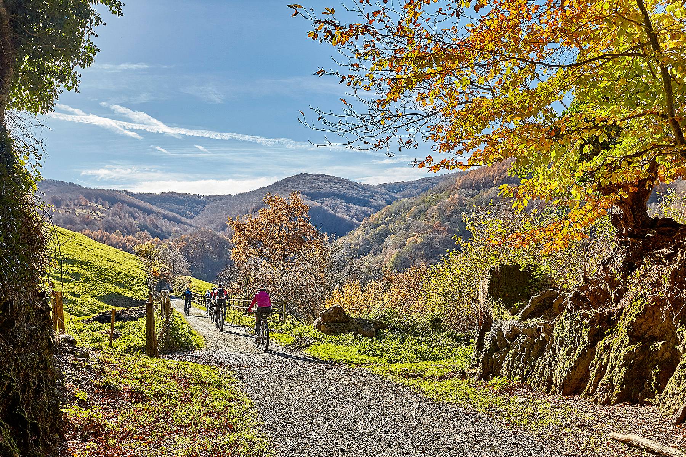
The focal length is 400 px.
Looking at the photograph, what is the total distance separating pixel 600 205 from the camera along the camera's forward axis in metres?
5.86

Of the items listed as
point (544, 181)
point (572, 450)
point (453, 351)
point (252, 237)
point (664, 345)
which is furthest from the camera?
point (252, 237)

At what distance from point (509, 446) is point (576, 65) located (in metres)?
4.28

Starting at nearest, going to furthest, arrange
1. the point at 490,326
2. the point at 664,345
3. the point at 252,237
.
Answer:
the point at 664,345, the point at 490,326, the point at 252,237

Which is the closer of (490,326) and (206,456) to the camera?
(206,456)

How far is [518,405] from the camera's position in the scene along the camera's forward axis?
6.16m

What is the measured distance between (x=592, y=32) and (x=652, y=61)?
0.73 metres

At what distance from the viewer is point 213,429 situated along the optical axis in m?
5.24

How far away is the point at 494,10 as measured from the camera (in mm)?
5184

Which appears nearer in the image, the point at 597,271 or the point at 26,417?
the point at 26,417

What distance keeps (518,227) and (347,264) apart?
46.5 feet

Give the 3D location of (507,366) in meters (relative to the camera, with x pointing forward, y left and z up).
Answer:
(7.76, -3.16, -2.67)

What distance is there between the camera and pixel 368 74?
15.5ft

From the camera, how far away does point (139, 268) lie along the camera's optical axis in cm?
3531

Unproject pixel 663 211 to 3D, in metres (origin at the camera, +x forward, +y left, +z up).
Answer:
(8.99, -7.15, 0.38)

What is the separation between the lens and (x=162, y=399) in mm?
6250

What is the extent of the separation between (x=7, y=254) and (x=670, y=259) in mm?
8388

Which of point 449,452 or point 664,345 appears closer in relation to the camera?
point 449,452

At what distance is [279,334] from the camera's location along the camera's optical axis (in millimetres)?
16359

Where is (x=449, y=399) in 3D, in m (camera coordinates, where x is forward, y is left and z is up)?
(6.86, -1.81, -2.91)

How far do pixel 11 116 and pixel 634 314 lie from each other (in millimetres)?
8713

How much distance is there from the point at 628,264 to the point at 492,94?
12.9 feet

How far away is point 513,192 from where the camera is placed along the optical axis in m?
6.62
